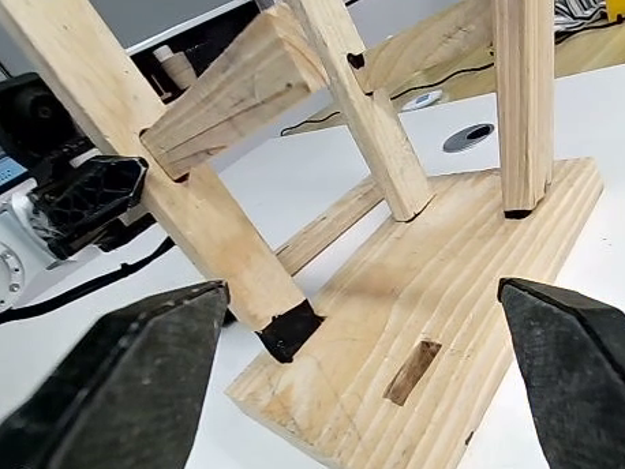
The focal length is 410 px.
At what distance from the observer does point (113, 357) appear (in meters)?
0.063

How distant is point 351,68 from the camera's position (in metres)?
0.293

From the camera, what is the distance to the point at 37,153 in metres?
0.256

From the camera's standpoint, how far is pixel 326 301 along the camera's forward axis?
27.6cm

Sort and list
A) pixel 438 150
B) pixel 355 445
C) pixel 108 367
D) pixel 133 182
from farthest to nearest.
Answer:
pixel 438 150, pixel 133 182, pixel 355 445, pixel 108 367

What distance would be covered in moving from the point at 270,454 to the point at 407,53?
0.805 ft

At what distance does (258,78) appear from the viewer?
0.172 metres

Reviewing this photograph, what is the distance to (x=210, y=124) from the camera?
200mm

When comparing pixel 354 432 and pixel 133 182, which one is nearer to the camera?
pixel 354 432

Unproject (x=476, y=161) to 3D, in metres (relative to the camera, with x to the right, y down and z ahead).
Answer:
(0.154, -0.068, 0.384)

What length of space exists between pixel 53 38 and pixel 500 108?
8.76 inches

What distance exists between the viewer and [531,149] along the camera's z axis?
0.217 metres

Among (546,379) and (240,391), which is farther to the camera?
(240,391)

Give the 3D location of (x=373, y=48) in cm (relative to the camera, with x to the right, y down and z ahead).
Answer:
(4.0, -11.9, 28.0)

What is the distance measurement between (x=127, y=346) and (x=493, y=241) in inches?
8.37

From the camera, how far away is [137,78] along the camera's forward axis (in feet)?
0.799

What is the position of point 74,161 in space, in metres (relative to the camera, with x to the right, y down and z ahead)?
(-0.135, -0.040, 0.260)

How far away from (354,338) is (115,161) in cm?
15.6

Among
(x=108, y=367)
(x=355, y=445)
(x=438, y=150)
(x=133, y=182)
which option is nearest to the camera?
(x=108, y=367)

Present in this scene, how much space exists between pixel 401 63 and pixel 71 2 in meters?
0.178

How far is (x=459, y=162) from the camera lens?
15.67 inches

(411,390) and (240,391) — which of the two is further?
(240,391)

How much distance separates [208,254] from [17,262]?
0.485 feet
